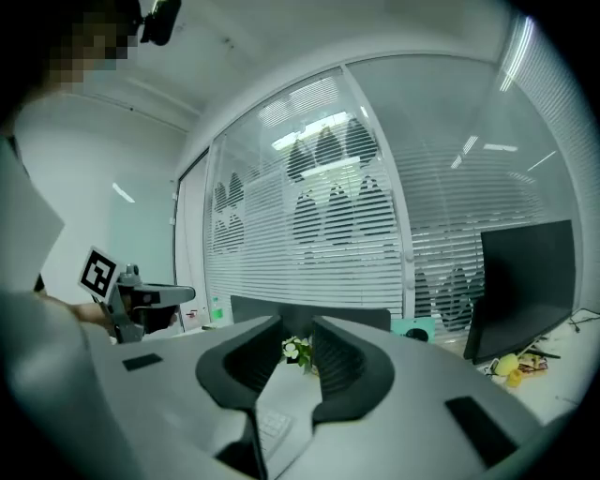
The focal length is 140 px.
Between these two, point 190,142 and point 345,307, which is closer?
point 345,307

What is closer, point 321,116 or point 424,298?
point 424,298

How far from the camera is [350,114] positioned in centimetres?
53.9

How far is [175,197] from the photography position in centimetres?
138.0

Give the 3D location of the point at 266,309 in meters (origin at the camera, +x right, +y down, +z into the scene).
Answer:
(-0.160, 0.314, 0.608)

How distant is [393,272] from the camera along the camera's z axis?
44.2 centimetres

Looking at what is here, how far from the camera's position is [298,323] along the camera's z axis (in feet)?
1.74

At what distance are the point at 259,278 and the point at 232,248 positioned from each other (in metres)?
0.29

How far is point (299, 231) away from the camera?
0.65 m

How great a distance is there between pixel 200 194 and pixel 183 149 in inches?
42.66

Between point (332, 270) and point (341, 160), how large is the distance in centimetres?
48.1

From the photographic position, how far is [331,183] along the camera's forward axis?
589mm

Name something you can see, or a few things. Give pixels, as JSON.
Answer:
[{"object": "keyboard", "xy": [269, 426]}]

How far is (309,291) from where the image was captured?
0.59 metres

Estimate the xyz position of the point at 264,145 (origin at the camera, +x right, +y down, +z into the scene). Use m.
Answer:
(-0.228, -0.603, 0.770)

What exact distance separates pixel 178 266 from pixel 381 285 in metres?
1.93

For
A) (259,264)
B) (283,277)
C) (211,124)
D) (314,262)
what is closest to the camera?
(314,262)

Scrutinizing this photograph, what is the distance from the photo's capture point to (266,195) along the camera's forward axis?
75.1 cm
